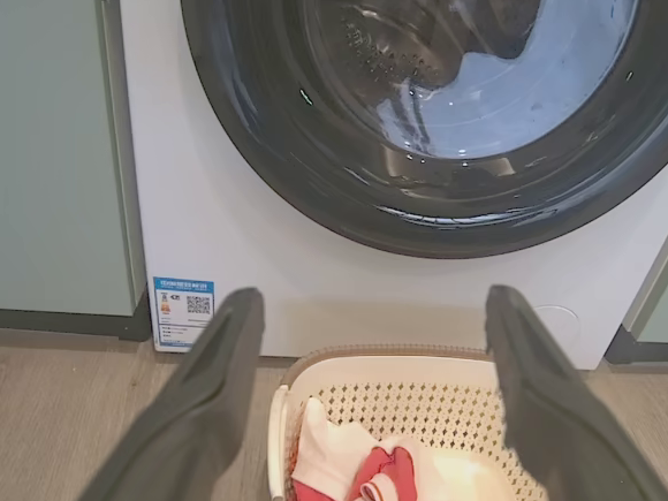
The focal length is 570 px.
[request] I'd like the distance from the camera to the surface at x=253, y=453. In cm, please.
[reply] 66.7 centimeters.
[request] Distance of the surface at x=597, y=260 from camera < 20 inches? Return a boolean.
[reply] false
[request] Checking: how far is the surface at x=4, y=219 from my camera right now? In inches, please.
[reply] Maybe 24.7 inches.
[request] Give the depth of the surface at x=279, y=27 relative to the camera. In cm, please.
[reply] It's 49.7 centimeters away.
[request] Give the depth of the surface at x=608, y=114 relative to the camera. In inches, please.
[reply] I'd estimate 20.6 inches.
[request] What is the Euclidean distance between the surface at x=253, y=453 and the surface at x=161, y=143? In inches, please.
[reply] It comes to 14.0 inches.
